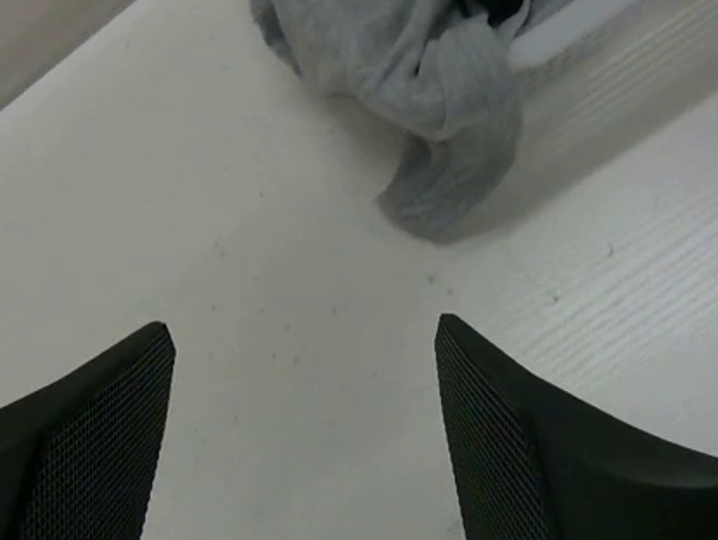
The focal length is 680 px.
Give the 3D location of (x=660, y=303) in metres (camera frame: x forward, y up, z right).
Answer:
(0.344, -0.017, 0.149)

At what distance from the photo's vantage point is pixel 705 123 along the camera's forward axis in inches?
14.17

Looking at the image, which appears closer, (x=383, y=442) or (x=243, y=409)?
(x=383, y=442)

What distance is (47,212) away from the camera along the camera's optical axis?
0.505 metres

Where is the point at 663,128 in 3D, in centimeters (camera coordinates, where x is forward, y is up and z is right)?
(36.6, 7.5, 16.2)

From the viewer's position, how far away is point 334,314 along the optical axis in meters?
0.401

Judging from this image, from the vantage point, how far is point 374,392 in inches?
14.97

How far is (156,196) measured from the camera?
18.59 inches

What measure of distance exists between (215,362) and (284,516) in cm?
10.1

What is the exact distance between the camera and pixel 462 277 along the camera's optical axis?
381mm

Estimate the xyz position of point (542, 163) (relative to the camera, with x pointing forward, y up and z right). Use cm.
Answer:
(38.4, 6.0, 10.2)

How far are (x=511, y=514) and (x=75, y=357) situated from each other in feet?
1.383

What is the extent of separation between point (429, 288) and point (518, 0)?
0.516 ft

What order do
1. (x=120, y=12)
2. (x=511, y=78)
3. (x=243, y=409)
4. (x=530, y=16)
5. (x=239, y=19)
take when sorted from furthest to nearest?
(x=120, y=12) → (x=239, y=19) → (x=243, y=409) → (x=530, y=16) → (x=511, y=78)

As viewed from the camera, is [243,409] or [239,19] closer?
[243,409]

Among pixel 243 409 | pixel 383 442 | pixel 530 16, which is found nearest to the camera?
pixel 530 16

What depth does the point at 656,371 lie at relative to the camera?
0.336 m

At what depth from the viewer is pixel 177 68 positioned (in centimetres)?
50.0

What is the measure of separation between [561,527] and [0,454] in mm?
64

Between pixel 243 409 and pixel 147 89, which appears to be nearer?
pixel 243 409

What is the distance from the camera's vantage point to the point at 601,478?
65 mm

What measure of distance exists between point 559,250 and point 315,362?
0.150 meters

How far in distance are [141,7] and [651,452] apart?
552 millimetres
